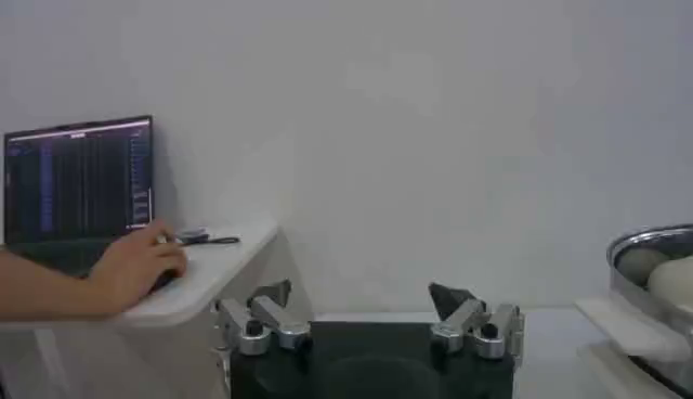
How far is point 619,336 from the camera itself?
299mm

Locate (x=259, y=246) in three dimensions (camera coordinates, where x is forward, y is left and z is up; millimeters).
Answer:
(641, 152, -83)

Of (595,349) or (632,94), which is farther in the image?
(632,94)

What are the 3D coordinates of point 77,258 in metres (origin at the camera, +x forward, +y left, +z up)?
(0.641, 0.482, -0.105)

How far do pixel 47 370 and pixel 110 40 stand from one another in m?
0.88

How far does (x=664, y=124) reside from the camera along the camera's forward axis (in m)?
0.58

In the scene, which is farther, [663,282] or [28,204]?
[28,204]

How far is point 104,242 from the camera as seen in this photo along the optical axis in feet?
2.33

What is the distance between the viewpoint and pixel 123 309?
1.408ft

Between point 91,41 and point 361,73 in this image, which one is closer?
point 361,73

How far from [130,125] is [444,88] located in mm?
638

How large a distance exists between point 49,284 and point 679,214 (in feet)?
3.03

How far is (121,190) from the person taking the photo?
29.13 inches

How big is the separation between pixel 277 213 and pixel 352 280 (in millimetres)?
213

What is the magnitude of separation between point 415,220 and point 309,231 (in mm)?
220

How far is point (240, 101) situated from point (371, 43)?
0.912ft

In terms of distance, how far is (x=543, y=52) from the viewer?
598 millimetres

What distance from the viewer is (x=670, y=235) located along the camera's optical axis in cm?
42.9

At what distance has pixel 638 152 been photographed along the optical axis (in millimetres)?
604

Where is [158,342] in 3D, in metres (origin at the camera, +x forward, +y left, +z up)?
(0.892, 0.467, -0.356)

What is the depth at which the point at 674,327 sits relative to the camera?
29.3cm

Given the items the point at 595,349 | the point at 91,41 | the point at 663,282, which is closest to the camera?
the point at 595,349

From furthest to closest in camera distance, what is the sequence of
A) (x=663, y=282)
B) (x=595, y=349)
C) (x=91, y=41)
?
(x=91, y=41) → (x=663, y=282) → (x=595, y=349)
